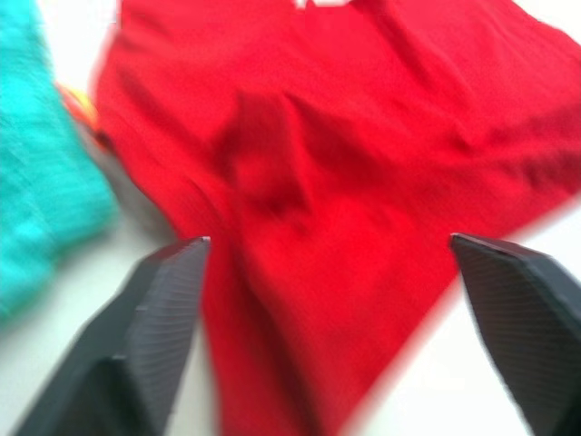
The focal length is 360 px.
point 533,286 distance from viewpoint: 7 centimeters.
point 418,47 camera range: 23 centimeters.
point 443,78 depth (from camera): 23 centimeters.
point 457,23 compared to point 457,121, nearer: Point 457,121.
point 457,121 to point 377,67 dist: 6 centimeters.
point 533,286 → point 443,78 length: 20 centimeters.
distance camera to point 377,67: 21 centimeters.
point 428,112–point 457,23 distance: 14 centimeters.
